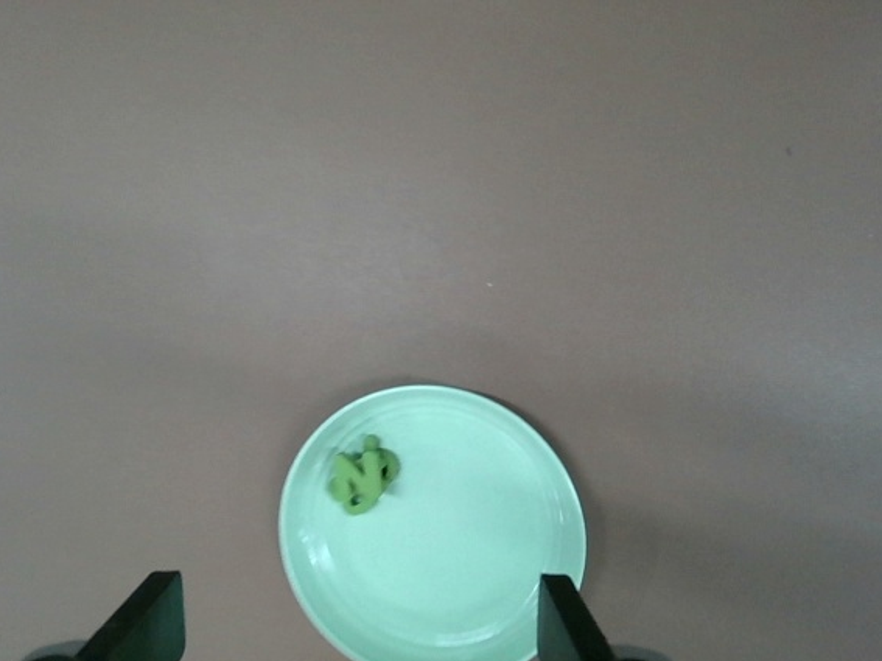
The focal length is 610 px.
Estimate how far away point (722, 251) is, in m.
0.36
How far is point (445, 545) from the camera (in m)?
0.41
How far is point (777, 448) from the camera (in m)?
0.36
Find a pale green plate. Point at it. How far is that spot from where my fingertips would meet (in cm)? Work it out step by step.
Where the fingertips would meet: at (360, 607), depth ~ 16.4 cm
Pale green plate: at (419, 587), depth ~ 41.4 cm
Ahead = object depth - fingertip depth = 41.4 - 16.4 = 25.0 cm
Right of the fingertips ~ 2.5 cm
Down from the fingertips ~ 8.0 cm
Straight-line distance = sqrt(ahead**2 + right**2 + down**2) = sqrt(25.0**2 + 2.5**2 + 8.0**2) = 26.4 cm
